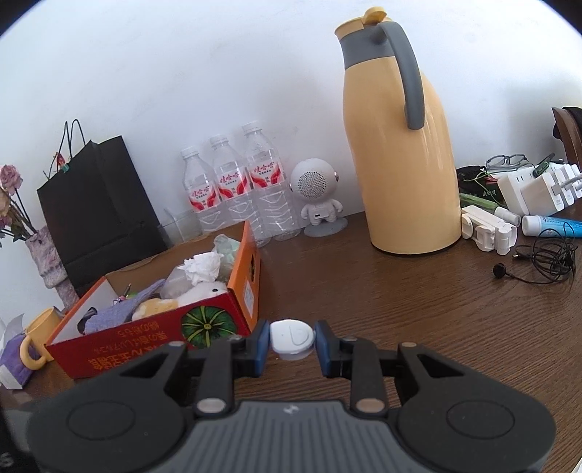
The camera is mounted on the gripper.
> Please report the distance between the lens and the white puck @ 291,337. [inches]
about 4.8 in
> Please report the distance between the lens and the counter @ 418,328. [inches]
about 8.9 in
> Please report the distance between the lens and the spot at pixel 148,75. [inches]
about 15.9 in
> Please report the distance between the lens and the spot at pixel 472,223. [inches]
about 11.9 in
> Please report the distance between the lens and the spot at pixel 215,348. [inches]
about 3.4 in
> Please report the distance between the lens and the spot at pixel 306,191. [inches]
about 17.9 in
